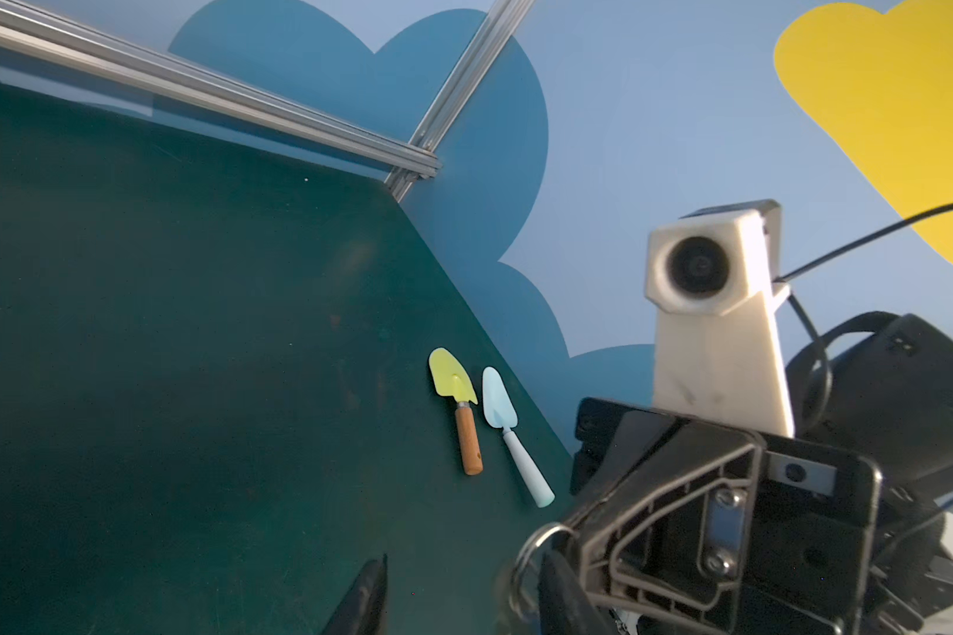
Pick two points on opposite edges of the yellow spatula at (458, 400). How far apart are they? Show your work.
Real span ~ 17.2 cm
Opposite edges: (440, 348), (482, 467)
Apparent span = sqrt((482 - 440)**2 + (467 - 348)**2) = 126 px
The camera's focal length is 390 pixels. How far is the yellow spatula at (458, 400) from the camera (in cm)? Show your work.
Depth = focal length * real span / apparent span = 390 * 17.2 / 126 = 53.2 cm
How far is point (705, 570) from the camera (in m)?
0.13
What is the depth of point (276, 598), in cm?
28.2
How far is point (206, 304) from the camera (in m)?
0.37
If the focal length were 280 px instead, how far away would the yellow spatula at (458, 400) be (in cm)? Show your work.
Depth = focal length * real span / apparent span = 280 * 17.2 / 126 = 38.2 cm
